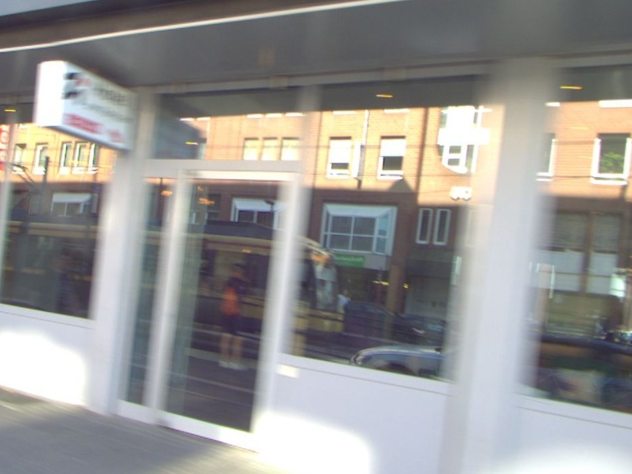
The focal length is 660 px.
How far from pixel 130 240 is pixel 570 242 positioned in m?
8.43

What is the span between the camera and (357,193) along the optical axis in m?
10.9

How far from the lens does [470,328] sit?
4.66m

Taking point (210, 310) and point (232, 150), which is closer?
point (232, 150)

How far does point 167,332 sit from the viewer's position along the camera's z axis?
543 cm

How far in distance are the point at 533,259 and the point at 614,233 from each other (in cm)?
778

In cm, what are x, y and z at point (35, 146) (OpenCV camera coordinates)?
(-395, -124, 895)

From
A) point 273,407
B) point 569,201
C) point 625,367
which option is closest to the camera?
point 273,407

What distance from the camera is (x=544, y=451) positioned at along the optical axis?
14.6 feet

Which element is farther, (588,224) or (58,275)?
(588,224)

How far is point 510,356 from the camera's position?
4.51m

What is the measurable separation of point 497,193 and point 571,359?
5.78 metres

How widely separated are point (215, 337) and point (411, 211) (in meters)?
5.24

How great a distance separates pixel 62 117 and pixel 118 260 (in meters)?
1.36

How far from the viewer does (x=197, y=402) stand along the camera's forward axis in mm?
7843

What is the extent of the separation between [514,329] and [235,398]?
5.47 metres

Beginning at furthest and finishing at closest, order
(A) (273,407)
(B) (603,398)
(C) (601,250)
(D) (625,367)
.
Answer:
(C) (601,250), (D) (625,367), (B) (603,398), (A) (273,407)

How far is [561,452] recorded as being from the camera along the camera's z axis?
4.37 metres

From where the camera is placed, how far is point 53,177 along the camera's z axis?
367 inches

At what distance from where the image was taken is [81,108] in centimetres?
534

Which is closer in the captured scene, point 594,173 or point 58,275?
point 58,275

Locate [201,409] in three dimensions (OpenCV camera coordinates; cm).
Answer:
(-129, 186, 720)

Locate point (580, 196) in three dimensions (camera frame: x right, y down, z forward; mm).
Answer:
(3502, -491, 9704)
